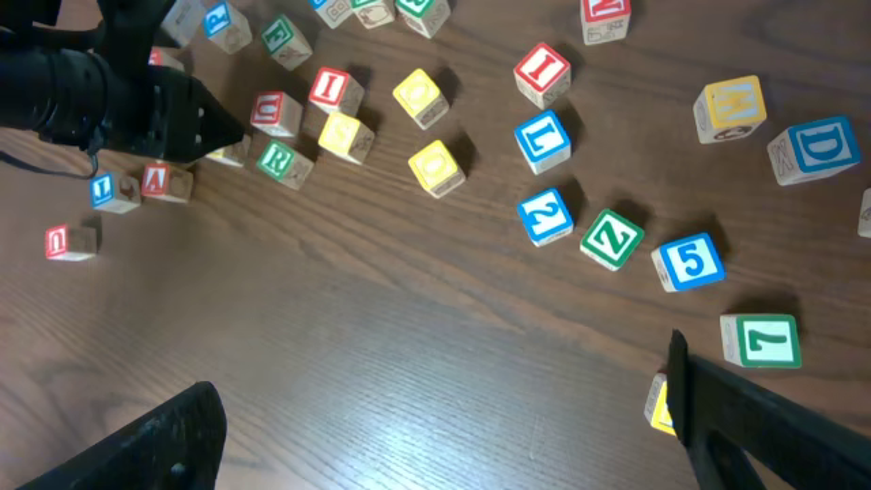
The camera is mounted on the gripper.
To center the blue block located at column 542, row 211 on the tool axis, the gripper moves 7.5 cm right and 3.5 cm down.
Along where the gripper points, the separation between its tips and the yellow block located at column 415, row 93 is 28.9 cm.
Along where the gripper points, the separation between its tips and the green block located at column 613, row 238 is 19.1 cm.
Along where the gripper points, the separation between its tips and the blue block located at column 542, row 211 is 21.3 cm.
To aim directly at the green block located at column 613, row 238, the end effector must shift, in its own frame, down.
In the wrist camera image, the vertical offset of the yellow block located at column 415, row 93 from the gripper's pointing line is 3.5 cm up.
